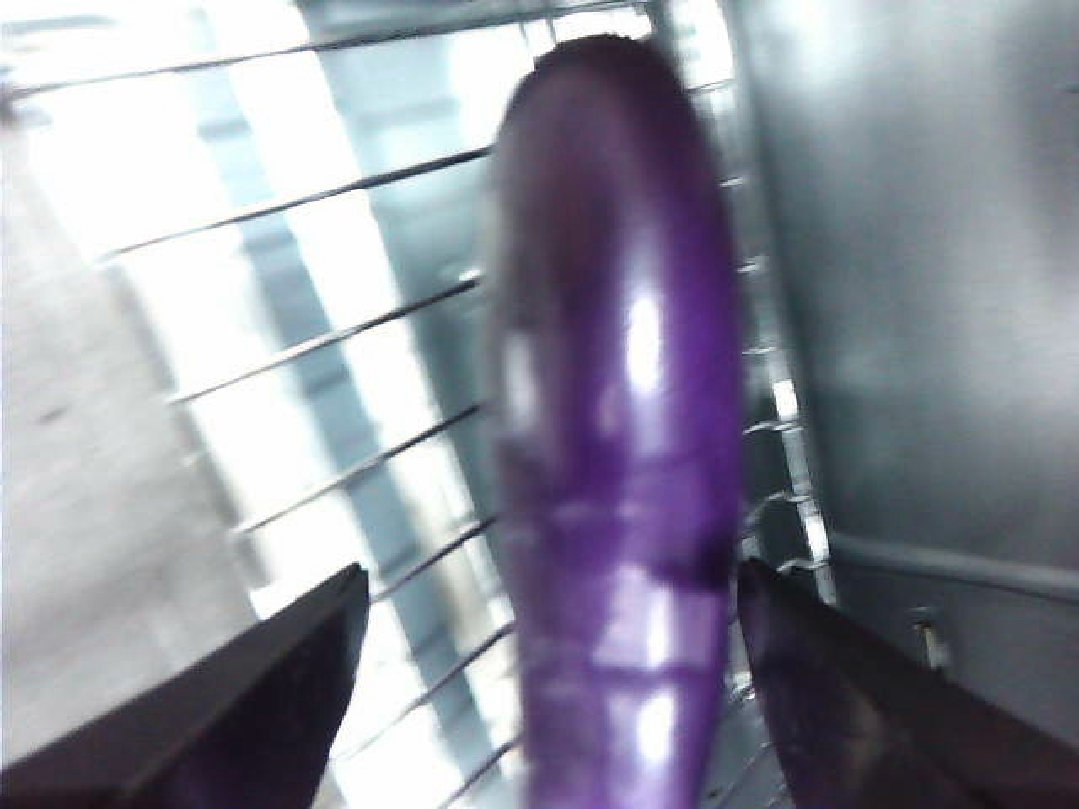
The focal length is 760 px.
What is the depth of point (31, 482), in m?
0.162
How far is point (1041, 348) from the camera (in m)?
0.300
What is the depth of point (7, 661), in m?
0.160
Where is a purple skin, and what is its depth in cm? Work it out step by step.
Position in the image: (614, 457)
Endpoints: (493, 422), (740, 422)
Size in the image = 740 - 493 = 247 px
Actual size ≈ 3.9 cm
Distance from the camera = focal length × actual size / size in the image = 760 × 3.9 / 247 = 12.0 cm
